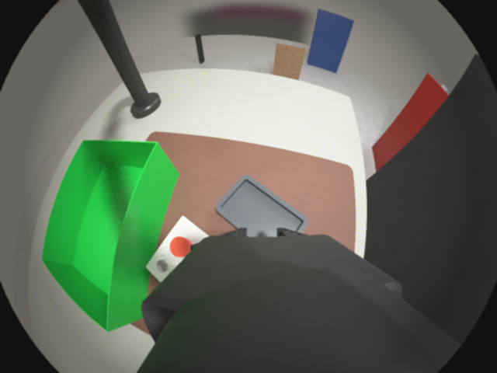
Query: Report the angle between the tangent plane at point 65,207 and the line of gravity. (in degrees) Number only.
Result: 0
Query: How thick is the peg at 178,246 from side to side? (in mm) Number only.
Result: 26
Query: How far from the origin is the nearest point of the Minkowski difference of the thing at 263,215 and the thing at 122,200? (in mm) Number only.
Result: 82
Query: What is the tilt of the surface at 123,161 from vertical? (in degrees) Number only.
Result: 0
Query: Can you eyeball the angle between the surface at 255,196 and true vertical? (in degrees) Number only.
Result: 90
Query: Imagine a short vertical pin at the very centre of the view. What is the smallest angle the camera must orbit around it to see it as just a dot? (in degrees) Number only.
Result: 25
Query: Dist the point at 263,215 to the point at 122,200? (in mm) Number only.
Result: 253
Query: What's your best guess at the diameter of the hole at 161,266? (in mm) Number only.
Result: 18
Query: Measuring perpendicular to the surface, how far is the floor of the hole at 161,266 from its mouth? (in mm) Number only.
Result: 14
